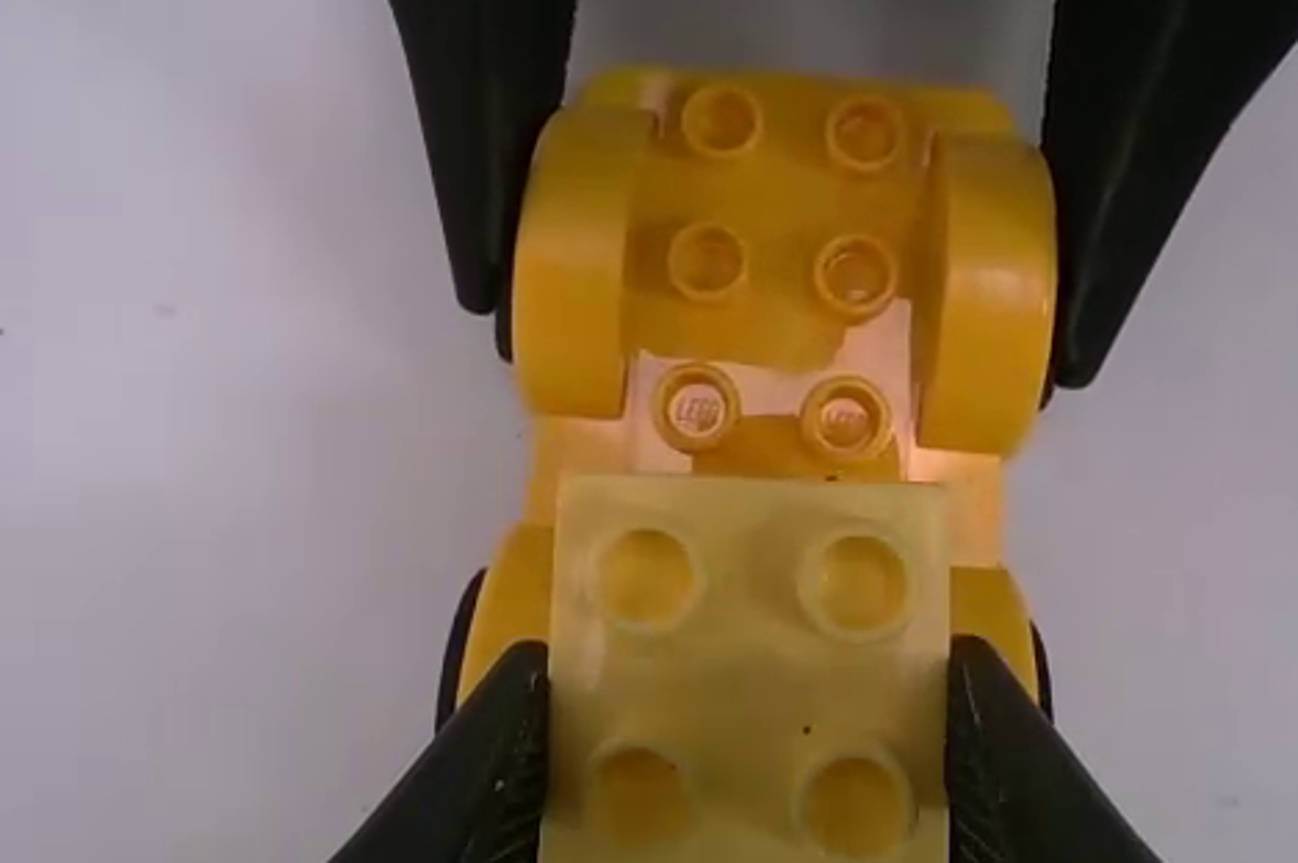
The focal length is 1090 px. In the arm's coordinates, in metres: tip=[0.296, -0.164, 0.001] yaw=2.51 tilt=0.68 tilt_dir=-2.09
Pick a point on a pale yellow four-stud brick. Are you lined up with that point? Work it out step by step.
Pale yellow four-stud brick: pixel (754, 582)
Going straight down, the gripper lands at: (726, 706)
Error right in the picture ≈ 0.003 m
Error up in the picture ≈ 0.011 m
Picture right, in the arm's axes = (cos(yaw), sin(yaw)) = (cos(2.51), sin(2.51)) = (-0.807, 0.590)
Picture up, in the arm's axes = (-sin(yaw), cos(yaw)) = (-0.590, -0.807)
Move = error right × picture right + error up × picture up = 0.003 × (-0.807, 0.590) + 0.011 × (-0.590, -0.807) = (-0.009, -0.007) m
New position = tip + move = (0.296, -0.164) + (-0.009, -0.007) = (0.287, -0.171) m
Distance to move = √((-0.009)² + (-0.007)²) = 0.011 m
Lined up (within 0.02 m)? 0.011 < 0.02, so yes
